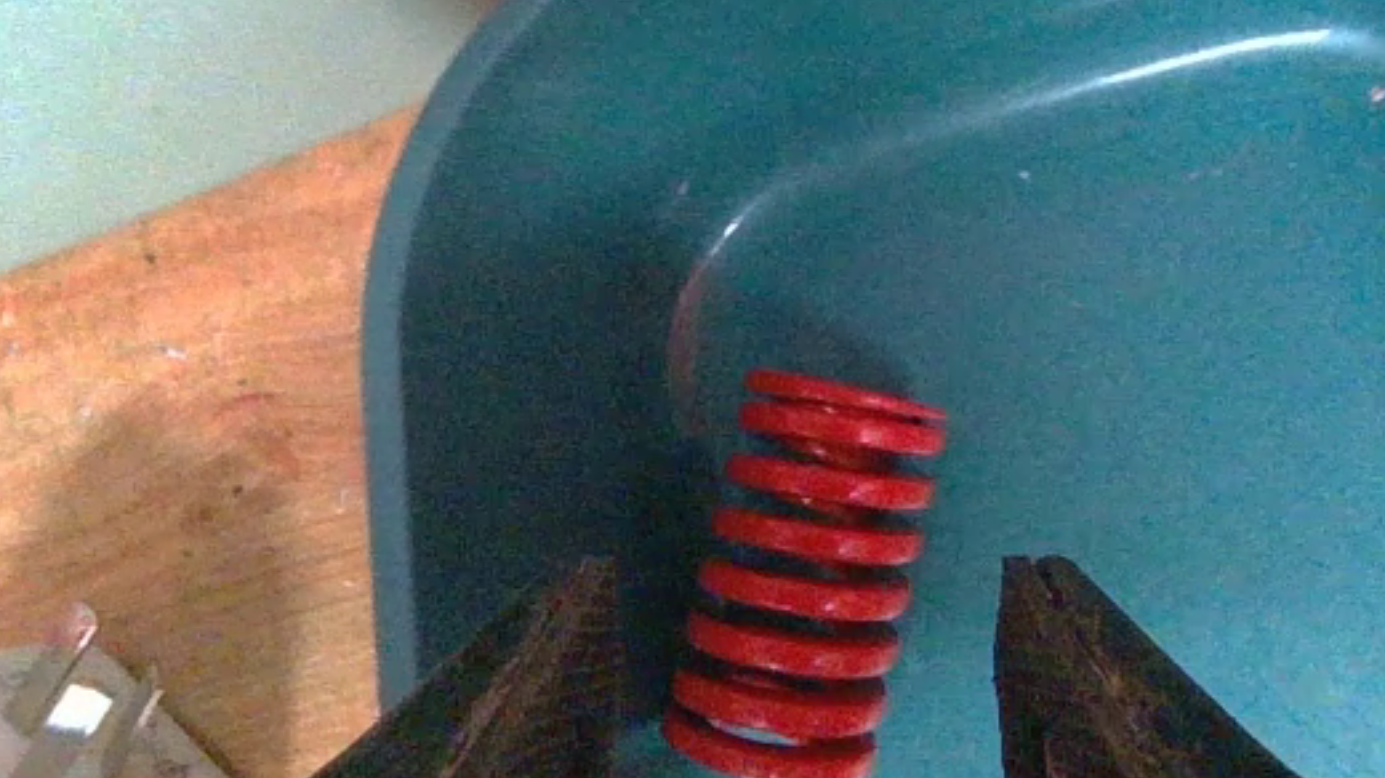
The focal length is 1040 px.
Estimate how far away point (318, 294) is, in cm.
20.0
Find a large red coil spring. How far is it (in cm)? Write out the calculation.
Location: (779, 704)
Opposite edges: (706, 562), (903, 607)
Apparent span = √((903 − 706)² + (607 − 562)²) = 202 px
Actual span ≈ 2.7 cm
Distance from the camera = focal length × actual span ÷ apparent span = 1040 × 2.7 ÷ 202 = 13.9 cm
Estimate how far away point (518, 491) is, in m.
0.131
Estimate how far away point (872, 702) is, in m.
0.136
